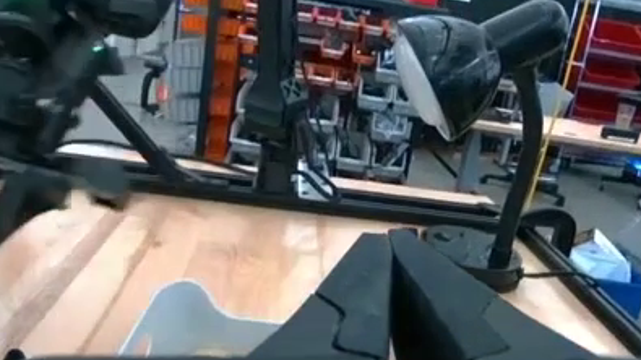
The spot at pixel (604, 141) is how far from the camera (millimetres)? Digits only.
2362
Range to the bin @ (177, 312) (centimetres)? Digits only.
35.2
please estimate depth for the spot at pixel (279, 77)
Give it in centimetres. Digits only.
66.2
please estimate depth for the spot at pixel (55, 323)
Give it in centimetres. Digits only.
42.3
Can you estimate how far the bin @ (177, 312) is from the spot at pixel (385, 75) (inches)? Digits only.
77.1
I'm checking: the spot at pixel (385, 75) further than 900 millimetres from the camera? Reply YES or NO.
YES.
